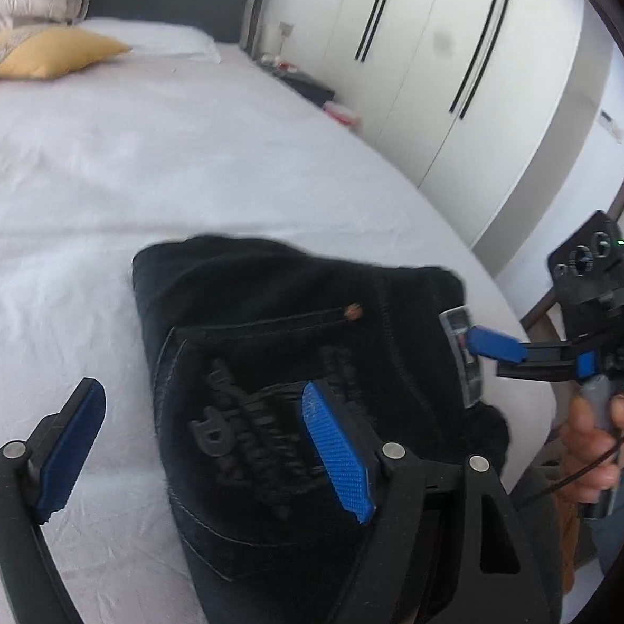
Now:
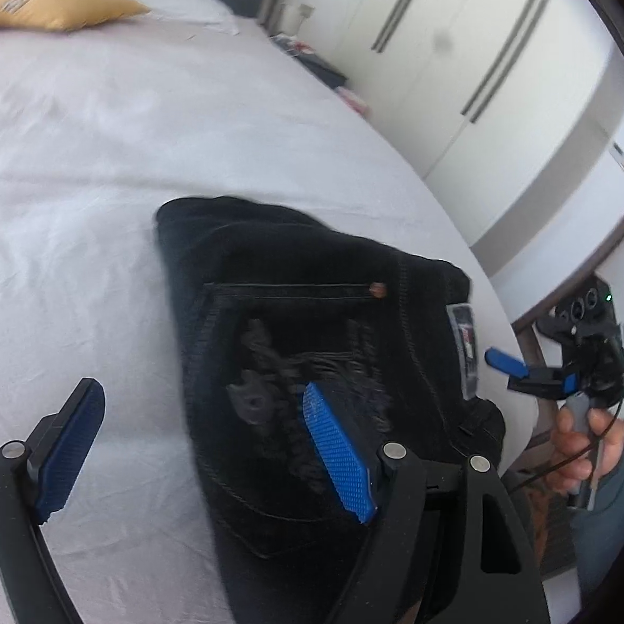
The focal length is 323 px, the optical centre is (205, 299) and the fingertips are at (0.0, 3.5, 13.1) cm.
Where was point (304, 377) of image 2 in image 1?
[272, 408]
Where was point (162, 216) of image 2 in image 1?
[137, 264]
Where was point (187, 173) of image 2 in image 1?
[168, 214]
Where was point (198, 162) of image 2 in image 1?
[180, 202]
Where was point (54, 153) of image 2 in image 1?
[41, 206]
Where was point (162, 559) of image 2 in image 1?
[146, 580]
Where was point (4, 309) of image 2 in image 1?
[0, 357]
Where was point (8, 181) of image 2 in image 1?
[0, 237]
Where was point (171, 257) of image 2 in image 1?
[142, 304]
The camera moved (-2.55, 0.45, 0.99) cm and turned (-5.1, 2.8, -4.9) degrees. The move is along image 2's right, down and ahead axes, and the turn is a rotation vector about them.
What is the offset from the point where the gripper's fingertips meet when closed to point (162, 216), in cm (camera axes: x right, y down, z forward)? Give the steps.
Same point in image 1: (137, 264)
Lens distortion: small
With the camera's turn undone = (137, 264) rotated by (5.1, -2.8, 4.9) degrees = (124, 227)
Parallax in x = 124 - 162 = -38 px
Pixels from centre = 124 - 205 = -81 px
Depth = (focal length * move right - pixels from centre * move ahead) / parallax = (323 * (-2.55) - (-81) * 0.99) / (-38) = (-823.65 - (-80.19)) / (-38) = -743.46 / (-38) = 19.6 cm
Right of the camera: about -2.6 cm
Down from the camera: about -5.2 cm
From the fingertips = (right, down, depth) - fingertips = (-2.6, -5.2, 19.6) - (0.0, 3.5, 13.1) = (-2.6, -8.7, 6.5) cm
If I closed now, would that point be between the fingertips? no
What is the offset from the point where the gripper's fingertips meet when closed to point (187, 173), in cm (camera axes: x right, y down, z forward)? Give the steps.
Same point in image 1: (168, 214)
Lens distortion: small
With the camera's turn undone = (168, 214) rotated by (5.1, -2.8, 4.9) degrees = (160, 178)
Parallax in x = 160 - 187 = -27 px
Pixels from centre = 160 - 205 = -45 px
Depth = (focal length * move right - pixels from centre * move ahead) / parallax = (323 * (-2.55) - (-45) * 0.99) / (-27) = (-823.65 - (-44.55)) / (-27) = -779.1 / (-27) = 28.9 cm
Right of the camera: about -1.7 cm
Down from the camera: about -12.0 cm
From the fingertips = (right, down, depth) - fingertips = (-1.7, -12.0, 28.9) - (0.0, 3.5, 13.1) = (-1.7, -15.5, 15.8) cm
If I closed now, would that point be between the fingertips? no
